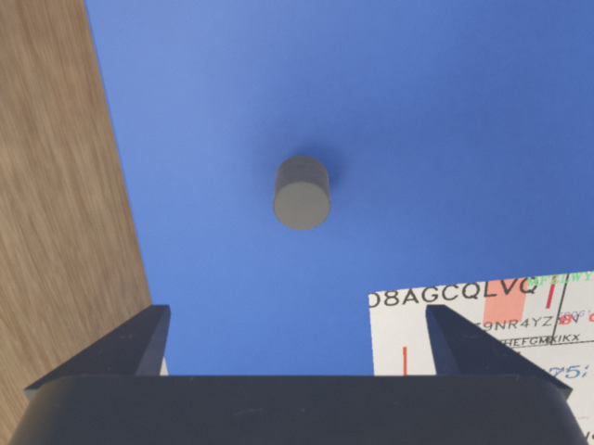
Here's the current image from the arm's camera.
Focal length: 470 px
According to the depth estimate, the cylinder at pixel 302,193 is 251 mm from the camera.
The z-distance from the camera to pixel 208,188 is 287 mm.
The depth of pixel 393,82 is 249 mm.
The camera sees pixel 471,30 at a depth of 234 mm.
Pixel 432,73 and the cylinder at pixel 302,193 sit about 92 mm from each other.
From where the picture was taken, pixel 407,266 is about 320 mm away.
